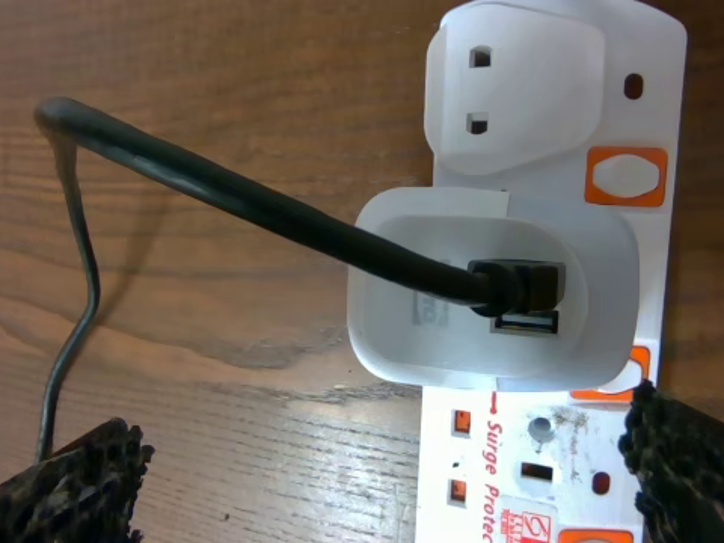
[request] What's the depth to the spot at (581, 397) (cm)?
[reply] approximately 13.7 centimeters
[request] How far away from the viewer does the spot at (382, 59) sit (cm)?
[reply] approximately 17.5 centimeters
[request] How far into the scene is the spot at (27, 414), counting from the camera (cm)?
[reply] approximately 25.2 centimeters
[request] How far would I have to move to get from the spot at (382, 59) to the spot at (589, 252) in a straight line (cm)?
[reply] approximately 11.0 centimeters
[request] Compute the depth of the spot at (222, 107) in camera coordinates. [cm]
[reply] approximately 19.9 centimeters
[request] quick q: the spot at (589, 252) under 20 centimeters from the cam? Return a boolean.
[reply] true
